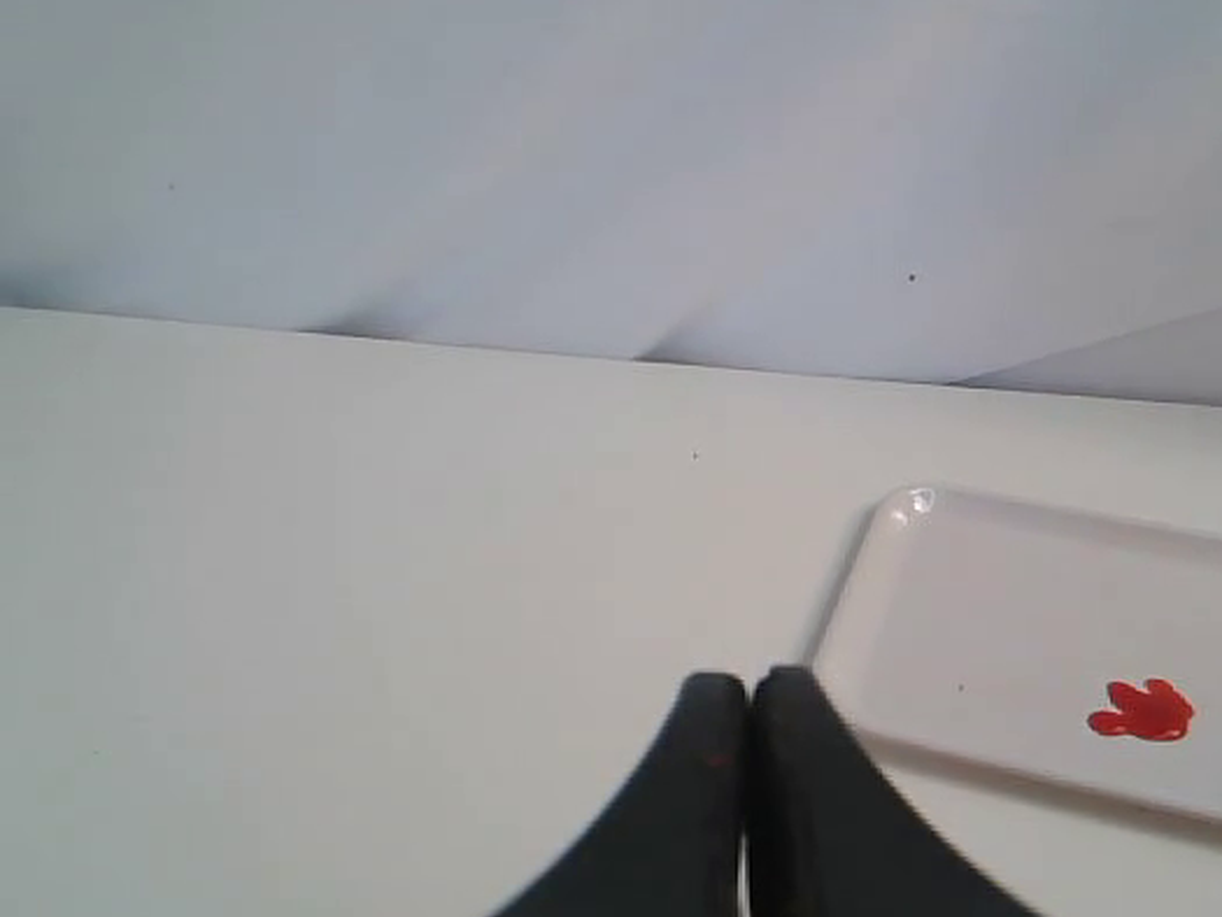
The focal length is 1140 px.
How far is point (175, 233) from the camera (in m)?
0.654
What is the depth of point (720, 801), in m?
0.093
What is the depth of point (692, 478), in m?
0.562
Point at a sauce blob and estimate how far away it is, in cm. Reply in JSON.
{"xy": [1139, 711], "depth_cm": 42.1}
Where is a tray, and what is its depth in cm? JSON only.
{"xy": [981, 615], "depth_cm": 47.0}
